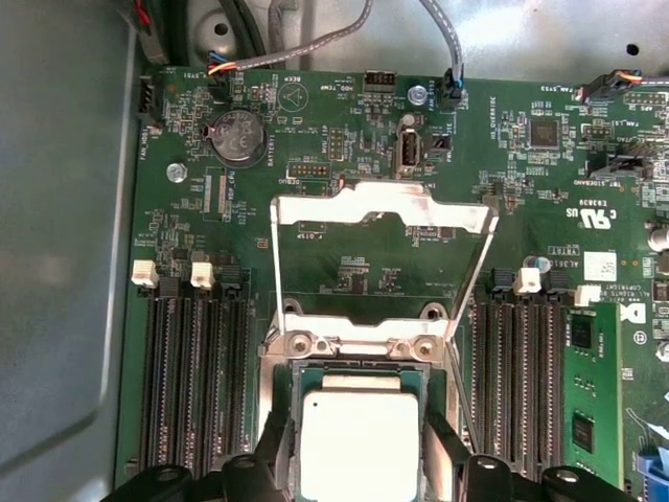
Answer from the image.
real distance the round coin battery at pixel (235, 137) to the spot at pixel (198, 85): 3 centimetres
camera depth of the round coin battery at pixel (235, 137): 16 centimetres
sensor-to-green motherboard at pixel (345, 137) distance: 16 centimetres
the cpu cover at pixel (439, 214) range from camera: 11 centimetres
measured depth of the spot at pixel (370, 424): 15 centimetres
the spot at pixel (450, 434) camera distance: 13 centimetres
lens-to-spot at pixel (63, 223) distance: 12 centimetres
